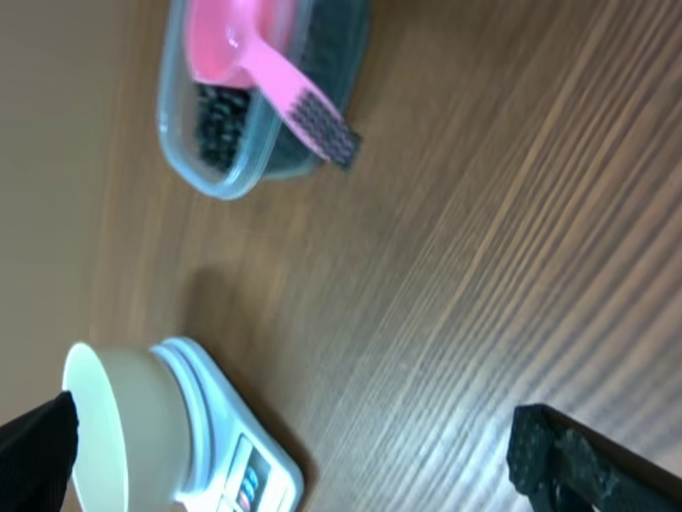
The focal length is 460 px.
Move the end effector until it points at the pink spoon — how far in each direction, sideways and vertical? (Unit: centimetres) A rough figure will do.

Left by 4 cm and up by 7 cm

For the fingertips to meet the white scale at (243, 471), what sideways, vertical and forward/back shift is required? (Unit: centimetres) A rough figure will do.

Left by 5 cm, down by 23 cm and forward by 18 cm

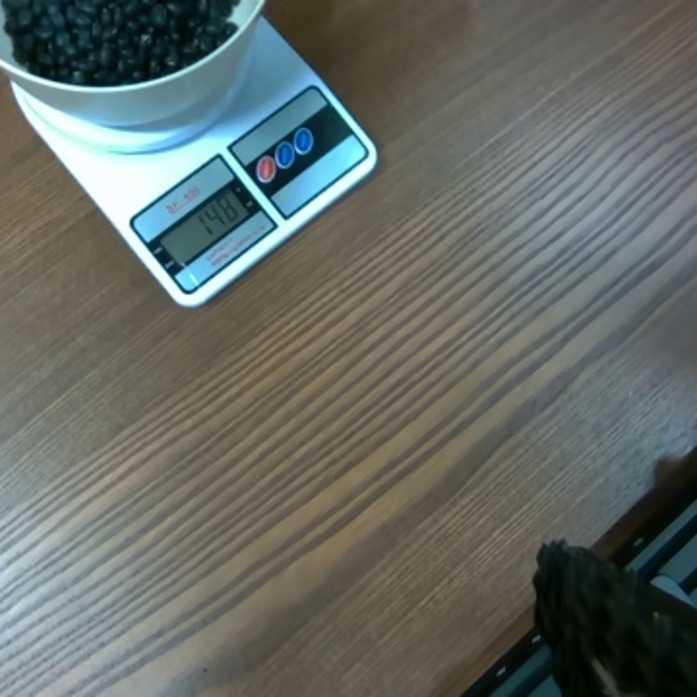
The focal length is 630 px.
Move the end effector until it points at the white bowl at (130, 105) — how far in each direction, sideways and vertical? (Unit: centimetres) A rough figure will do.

Left by 6 cm and up by 5 cm

